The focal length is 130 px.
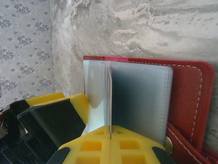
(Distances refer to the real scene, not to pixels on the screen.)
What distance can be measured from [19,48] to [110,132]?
23.02 inches

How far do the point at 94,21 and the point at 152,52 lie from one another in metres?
0.105

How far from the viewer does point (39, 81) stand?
0.568 meters

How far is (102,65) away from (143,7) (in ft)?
0.196

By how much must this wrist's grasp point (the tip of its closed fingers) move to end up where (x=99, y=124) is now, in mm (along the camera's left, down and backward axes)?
(12, 11, -52)

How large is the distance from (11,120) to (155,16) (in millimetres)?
195

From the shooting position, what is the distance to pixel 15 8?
49.5cm

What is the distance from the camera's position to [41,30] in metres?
0.544

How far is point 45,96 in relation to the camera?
23.4 centimetres

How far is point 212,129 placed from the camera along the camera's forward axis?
0.061 m

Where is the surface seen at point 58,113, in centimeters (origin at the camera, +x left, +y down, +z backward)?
(5.0, 3.1, -13.0)

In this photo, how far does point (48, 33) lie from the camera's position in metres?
0.557

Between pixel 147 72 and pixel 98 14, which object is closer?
pixel 147 72

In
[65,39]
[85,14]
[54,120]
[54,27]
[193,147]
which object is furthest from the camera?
[54,27]

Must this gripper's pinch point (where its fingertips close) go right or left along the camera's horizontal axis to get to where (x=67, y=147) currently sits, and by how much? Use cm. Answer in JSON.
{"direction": "left", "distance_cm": 2.2}

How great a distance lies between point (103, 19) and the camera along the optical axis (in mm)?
144

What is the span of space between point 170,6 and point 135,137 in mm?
76

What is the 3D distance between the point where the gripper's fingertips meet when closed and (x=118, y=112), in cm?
2.0

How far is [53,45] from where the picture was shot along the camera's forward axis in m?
0.496

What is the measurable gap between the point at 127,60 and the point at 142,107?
0.137 feet

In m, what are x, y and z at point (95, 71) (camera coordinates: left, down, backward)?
(0.015, -0.011, -0.144)

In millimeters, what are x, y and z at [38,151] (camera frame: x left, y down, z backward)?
(66, 65, -124)

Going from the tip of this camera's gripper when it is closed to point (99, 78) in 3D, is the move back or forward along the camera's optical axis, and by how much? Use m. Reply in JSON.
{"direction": "forward", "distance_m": 0.042}

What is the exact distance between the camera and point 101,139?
0.072 m

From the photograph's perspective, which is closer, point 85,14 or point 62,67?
point 85,14

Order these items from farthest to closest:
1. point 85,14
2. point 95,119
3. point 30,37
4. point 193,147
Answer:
point 30,37 → point 85,14 → point 95,119 → point 193,147

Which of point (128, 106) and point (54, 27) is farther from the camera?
point (54, 27)
